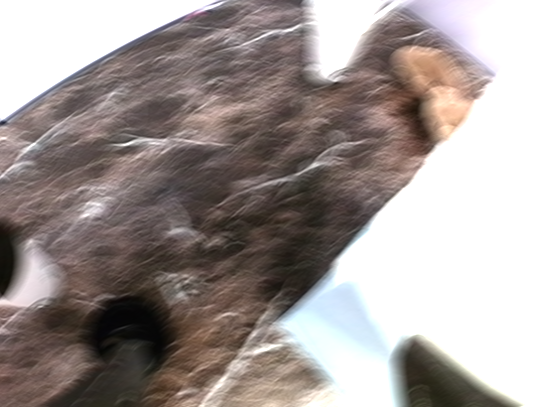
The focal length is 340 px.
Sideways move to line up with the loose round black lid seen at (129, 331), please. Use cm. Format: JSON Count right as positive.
{"right_cm": -14.8}

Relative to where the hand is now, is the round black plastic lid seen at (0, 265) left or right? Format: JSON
{"answer": "left"}

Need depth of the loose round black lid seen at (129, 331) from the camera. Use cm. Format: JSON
{"answer_cm": 31.8}

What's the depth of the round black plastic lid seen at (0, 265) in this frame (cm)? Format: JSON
{"answer_cm": 22.9}

